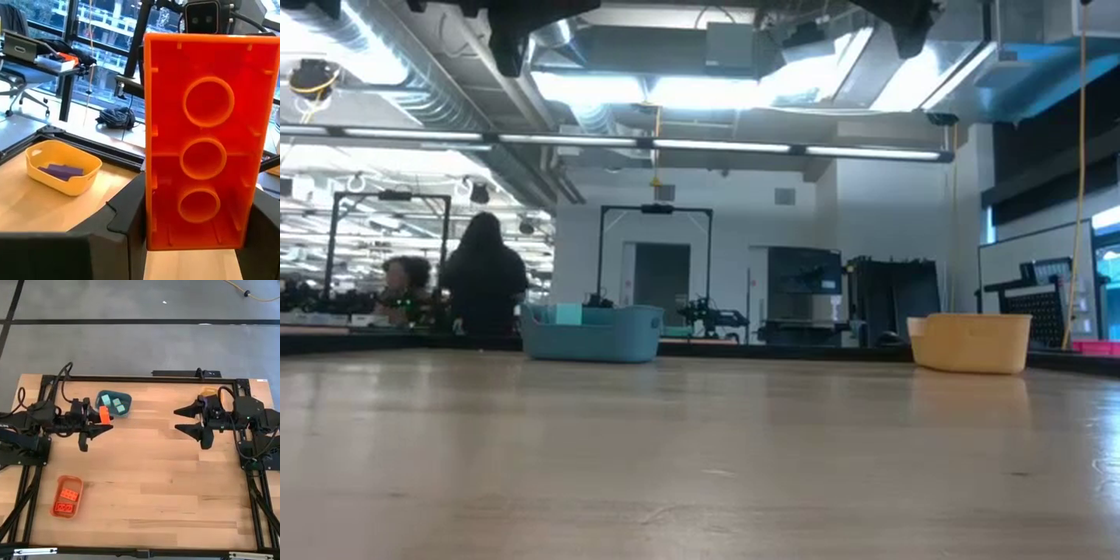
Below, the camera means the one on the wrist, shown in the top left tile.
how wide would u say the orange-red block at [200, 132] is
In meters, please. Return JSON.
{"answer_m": 0.035}
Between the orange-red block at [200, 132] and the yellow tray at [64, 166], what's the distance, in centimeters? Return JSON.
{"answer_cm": 57.2}
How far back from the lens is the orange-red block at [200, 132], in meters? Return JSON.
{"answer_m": 0.075}
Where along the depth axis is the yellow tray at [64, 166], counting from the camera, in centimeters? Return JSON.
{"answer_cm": 58.6}
